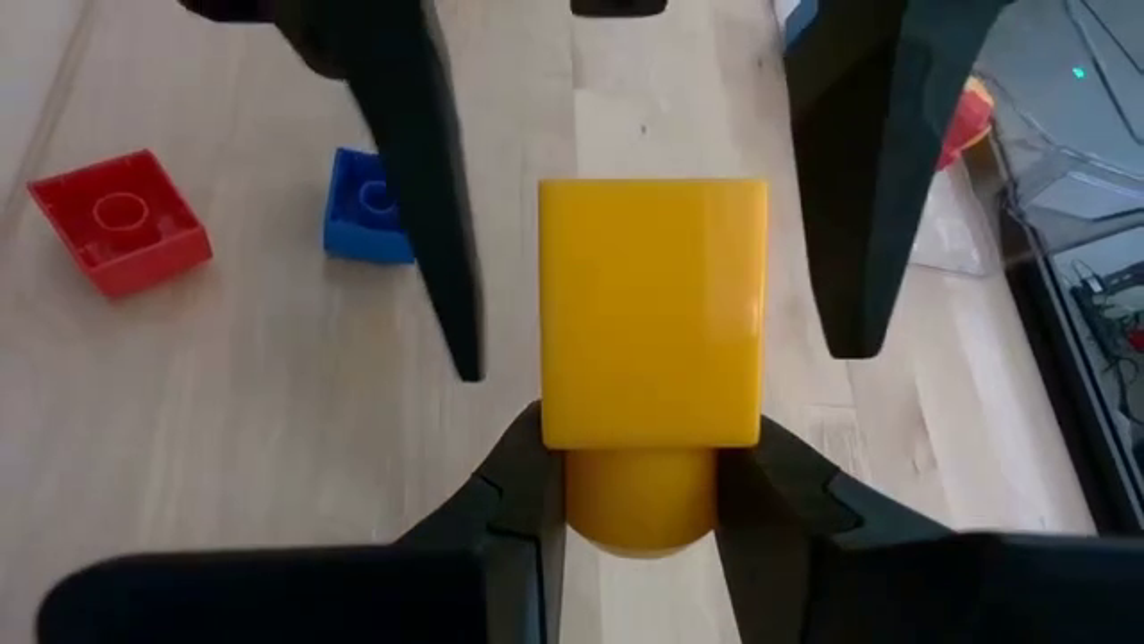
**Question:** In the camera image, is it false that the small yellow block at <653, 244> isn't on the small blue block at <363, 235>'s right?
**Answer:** Yes

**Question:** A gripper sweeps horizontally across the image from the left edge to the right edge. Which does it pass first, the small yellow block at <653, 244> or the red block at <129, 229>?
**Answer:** The red block

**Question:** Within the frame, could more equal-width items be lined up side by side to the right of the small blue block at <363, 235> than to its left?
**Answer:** Yes

